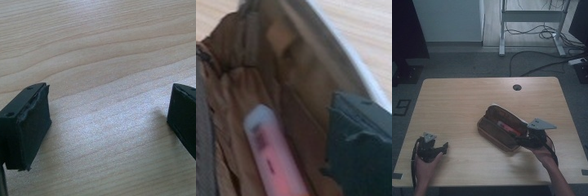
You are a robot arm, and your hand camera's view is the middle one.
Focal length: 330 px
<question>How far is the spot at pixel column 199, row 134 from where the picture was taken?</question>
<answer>Depth: 17.4 cm.</answer>
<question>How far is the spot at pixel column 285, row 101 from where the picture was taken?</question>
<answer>Depth: 22.0 cm.</answer>
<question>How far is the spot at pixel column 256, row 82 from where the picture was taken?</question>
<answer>Depth: 28.1 cm.</answer>
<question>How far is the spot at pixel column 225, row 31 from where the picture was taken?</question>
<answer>Depth: 27.2 cm.</answer>
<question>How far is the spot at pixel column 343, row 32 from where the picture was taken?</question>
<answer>Depth: 37.6 cm.</answer>
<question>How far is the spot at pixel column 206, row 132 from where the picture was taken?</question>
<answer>Depth: 17.4 cm.</answer>
